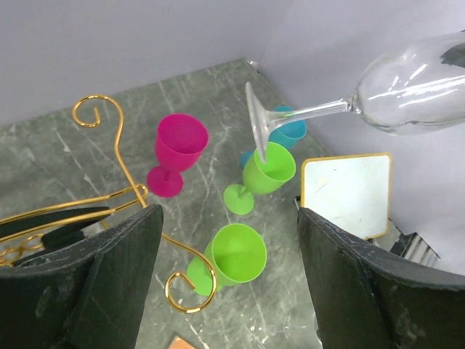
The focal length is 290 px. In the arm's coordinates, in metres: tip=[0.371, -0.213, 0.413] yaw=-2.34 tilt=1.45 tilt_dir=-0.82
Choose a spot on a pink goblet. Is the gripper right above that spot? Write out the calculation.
Pink goblet: pixel (182, 141)
Where the gripper would land: (142, 309)
Error right in the picture ≈ 0.010 m
Error up in the picture ≈ 0.267 m
Picture right, in the arm's axes = (cos(yaw), sin(yaw)) = (cos(-2.34), sin(-2.34)) = (-0.696, -0.718)
Picture up, in the arm's axes = (-sin(yaw), cos(yaw)) = (0.718, -0.696)
Move = error right * picture right + error up * picture up = 0.010 * (-0.696, -0.718) + 0.267 * (0.718, -0.696) = (0.185, -0.193) m
Goal = tip + move = (0.371, -0.213) + (0.185, -0.193) = (0.556, -0.406) m
Length of the move = sqrt(0.185^2 + (-0.193)^2) = 0.267 m
Lined up (within 0.02 m)? 0.267 >= 0.02, so no
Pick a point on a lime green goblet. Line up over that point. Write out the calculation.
Lime green goblet: pixel (262, 178)
Where the gripper would land: (142, 309)
Error right in the picture ≈ 0.150 m
Error up in the picture ≈ 0.198 m
Picture right, in the arm's axes = (cos(yaw), sin(yaw)) = (cos(-2.34), sin(-2.34)) = (-0.696, -0.718)
Picture up, in the arm's axes = (-sin(yaw), cos(yaw)) = (0.718, -0.696)
Move = error right * picture right + error up * picture up = 0.150 * (-0.696, -0.718) + 0.198 * (0.718, -0.696) = (0.038, -0.246) m
Goal = tip + move = (0.371, -0.213) + (0.038, -0.246) = (0.409, -0.459) m
Length of the move = sqrt(0.038^2 + (-0.246)^2) = 0.249 m
Lined up to begin with (within 0.02 m)? 0.249 >= 0.02, so no
